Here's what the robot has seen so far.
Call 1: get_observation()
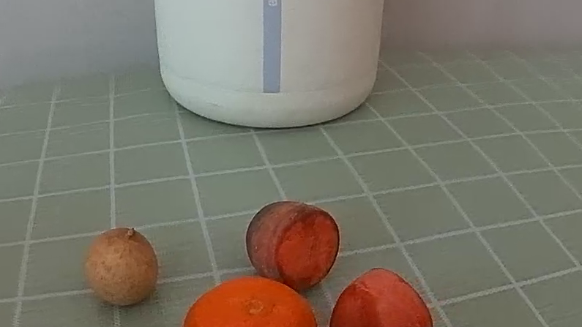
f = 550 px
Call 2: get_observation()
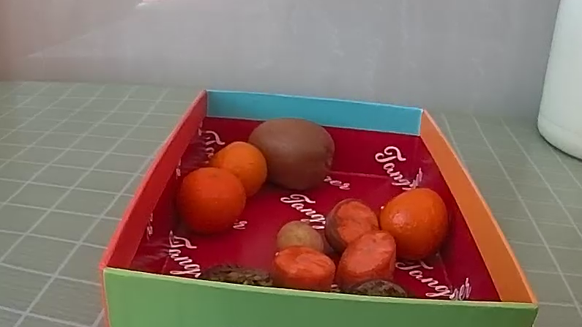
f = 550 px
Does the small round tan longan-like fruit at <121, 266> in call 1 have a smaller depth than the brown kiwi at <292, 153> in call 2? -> Yep.
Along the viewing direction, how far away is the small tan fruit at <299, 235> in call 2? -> 29 cm.
